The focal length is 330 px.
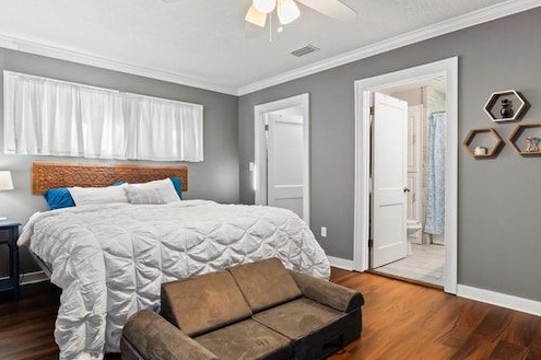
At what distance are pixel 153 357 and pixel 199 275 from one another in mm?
714

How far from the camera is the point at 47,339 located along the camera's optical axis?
229 centimetres

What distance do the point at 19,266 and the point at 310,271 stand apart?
9.46 feet

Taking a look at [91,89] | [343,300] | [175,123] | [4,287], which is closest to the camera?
[343,300]

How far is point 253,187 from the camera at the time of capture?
5.35 metres

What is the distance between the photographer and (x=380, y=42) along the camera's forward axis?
367 centimetres

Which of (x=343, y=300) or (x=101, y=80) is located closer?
(x=343, y=300)

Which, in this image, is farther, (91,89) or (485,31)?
(91,89)

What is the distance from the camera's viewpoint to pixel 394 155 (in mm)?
4407

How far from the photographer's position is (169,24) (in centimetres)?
307

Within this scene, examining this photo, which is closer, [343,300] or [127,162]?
[343,300]

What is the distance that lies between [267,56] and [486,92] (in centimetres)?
234

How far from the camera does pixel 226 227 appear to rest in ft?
8.32

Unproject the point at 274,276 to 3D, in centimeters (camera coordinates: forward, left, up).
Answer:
(251, -3, -72)

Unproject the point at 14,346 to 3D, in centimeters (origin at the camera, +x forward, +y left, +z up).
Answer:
(218, 175, -113)

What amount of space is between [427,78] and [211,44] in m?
2.34

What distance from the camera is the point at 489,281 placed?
311 cm

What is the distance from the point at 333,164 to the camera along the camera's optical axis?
168 inches

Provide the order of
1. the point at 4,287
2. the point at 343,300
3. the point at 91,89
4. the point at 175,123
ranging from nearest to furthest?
1. the point at 343,300
2. the point at 4,287
3. the point at 91,89
4. the point at 175,123

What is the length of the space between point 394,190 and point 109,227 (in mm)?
3525

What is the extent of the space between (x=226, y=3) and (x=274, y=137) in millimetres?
2700

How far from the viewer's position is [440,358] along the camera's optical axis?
2.19 m

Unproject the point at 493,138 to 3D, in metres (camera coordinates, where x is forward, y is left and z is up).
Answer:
(3.04, -1.97, 0.38)
